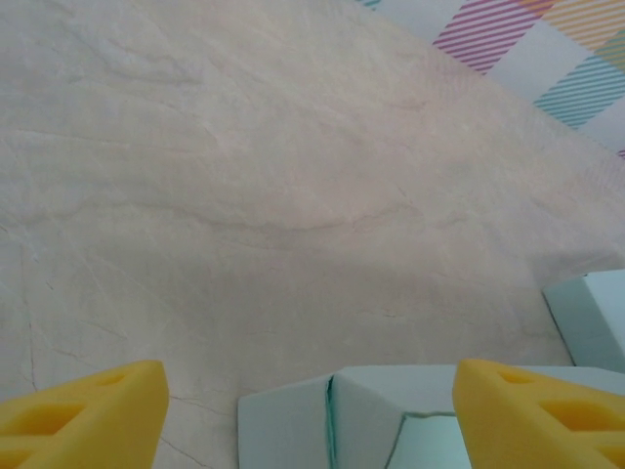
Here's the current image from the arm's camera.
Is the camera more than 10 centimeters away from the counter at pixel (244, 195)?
Yes
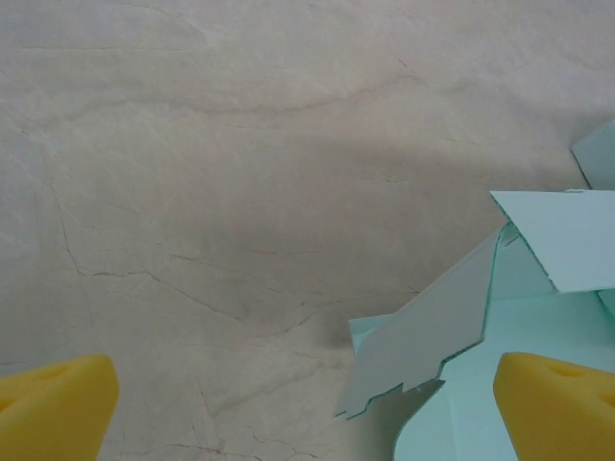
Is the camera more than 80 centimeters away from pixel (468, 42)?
No
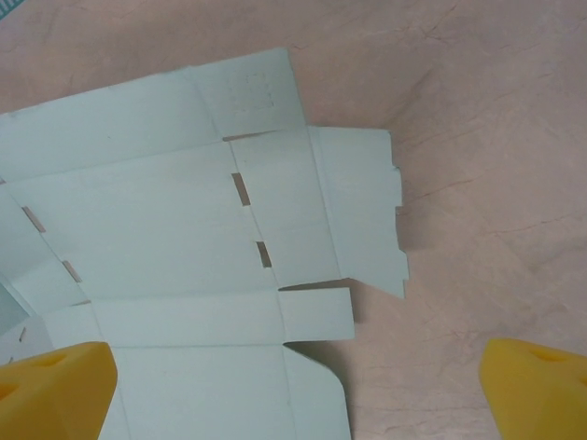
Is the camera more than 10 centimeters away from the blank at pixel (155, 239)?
Yes
